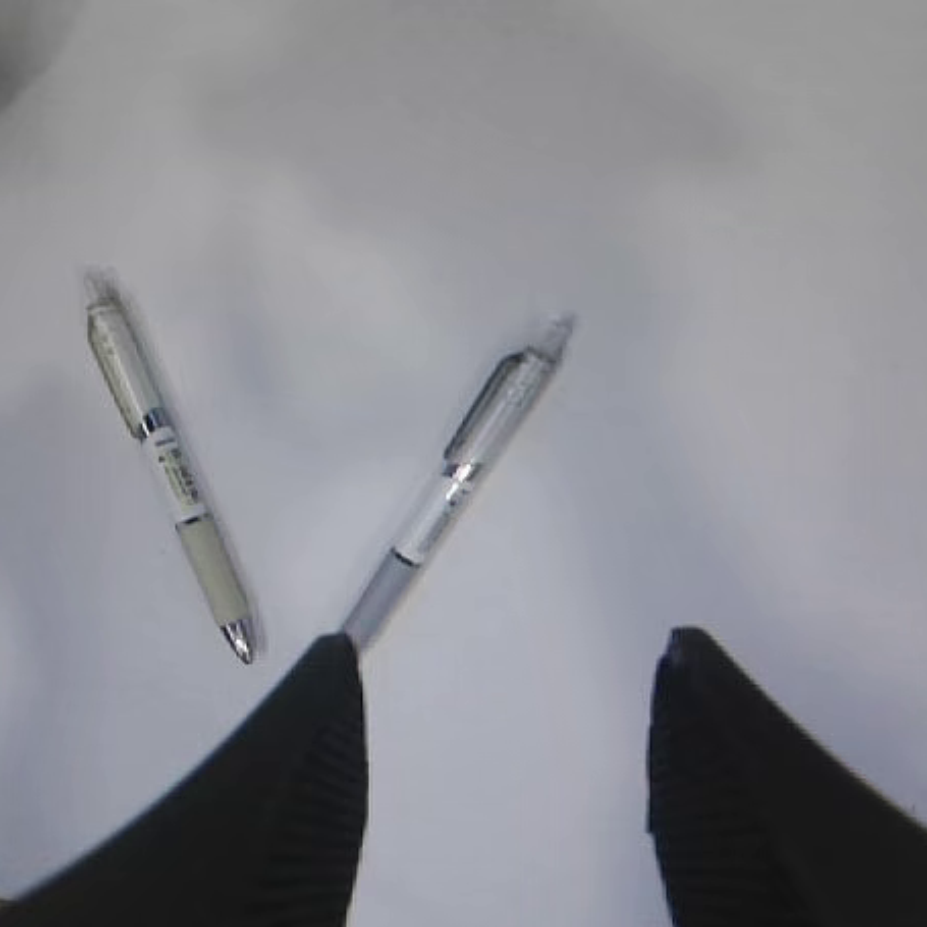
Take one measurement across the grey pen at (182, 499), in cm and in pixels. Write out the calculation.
True size ≈ 15.0 cm
Edge pixels: (88, 278), (251, 660)
Size in pixels = √((251 − 88)² + (660 − 278)²) = 415 px
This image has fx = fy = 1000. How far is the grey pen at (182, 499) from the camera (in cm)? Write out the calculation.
Depth = focal length × true size / size in pixels = 1000 × 15.0 / 415 = 36.1 cm
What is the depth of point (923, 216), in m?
0.312
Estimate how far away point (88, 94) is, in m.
0.358
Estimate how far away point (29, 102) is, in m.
0.362
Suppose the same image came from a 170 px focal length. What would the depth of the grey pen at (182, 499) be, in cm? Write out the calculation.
Depth = focal length × true size / size in pixels = 170 × 15.0 / 415 = 6.1 cm
